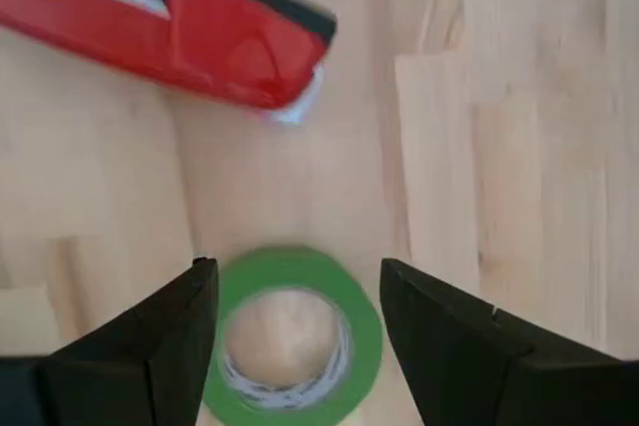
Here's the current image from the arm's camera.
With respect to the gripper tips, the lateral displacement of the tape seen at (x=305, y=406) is 1.3 centimeters right.
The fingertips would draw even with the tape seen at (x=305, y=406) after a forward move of 8.5 centimeters.
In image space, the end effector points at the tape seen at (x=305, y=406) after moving down.
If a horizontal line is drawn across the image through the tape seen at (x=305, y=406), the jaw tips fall above it.
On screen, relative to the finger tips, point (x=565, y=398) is lower.
